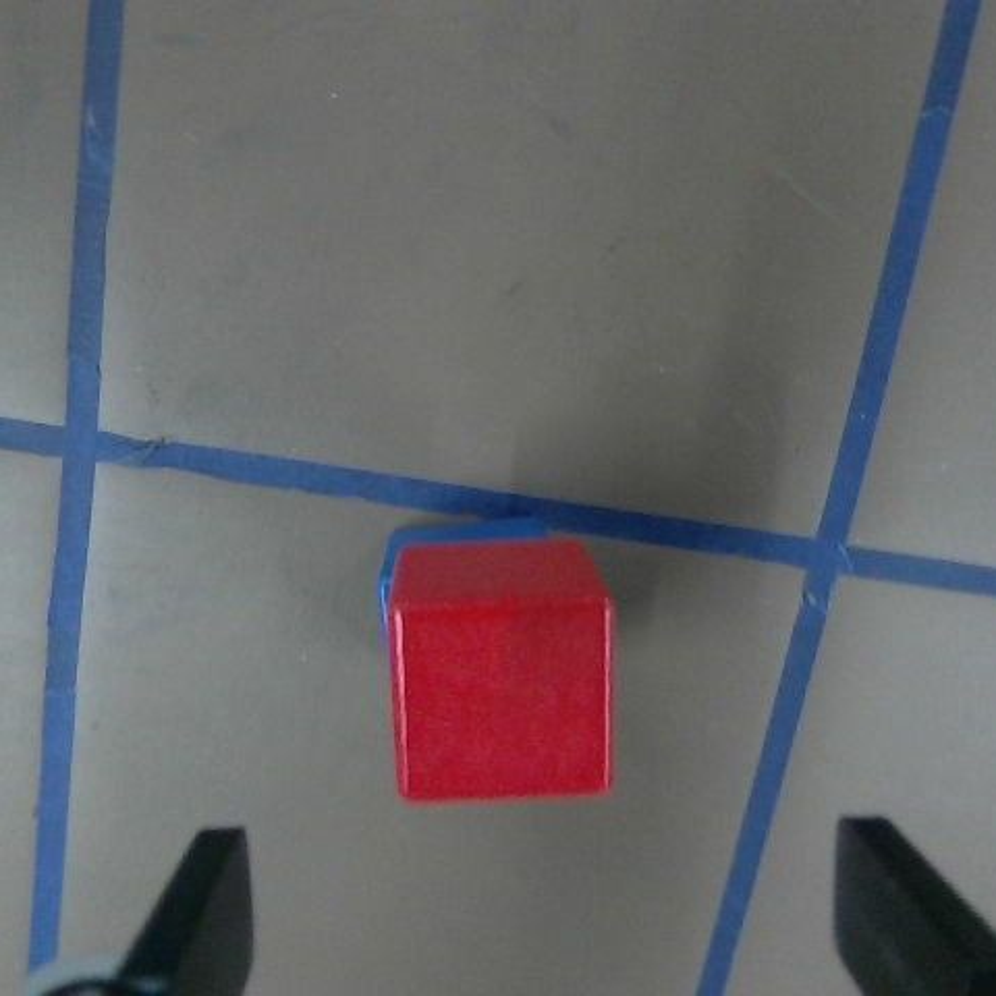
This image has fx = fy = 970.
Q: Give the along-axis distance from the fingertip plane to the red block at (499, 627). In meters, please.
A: 0.051 m.
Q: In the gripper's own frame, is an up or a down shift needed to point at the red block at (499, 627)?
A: Up.
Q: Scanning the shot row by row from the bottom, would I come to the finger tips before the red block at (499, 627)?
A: Yes.
